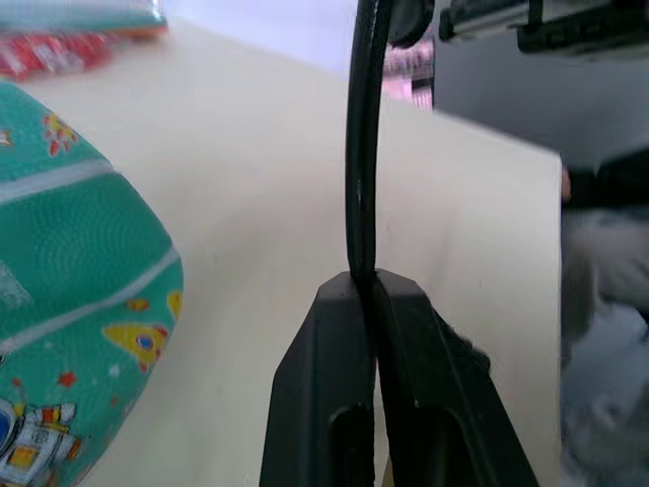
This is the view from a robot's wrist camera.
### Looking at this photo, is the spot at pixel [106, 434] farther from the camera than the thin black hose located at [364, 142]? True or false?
True

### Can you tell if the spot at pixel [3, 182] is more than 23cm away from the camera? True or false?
False

